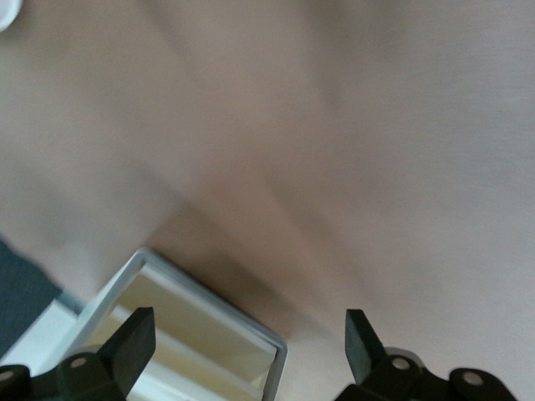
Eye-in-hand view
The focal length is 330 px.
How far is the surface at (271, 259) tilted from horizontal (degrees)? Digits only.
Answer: 0
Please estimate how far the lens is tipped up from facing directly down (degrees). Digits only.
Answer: 49
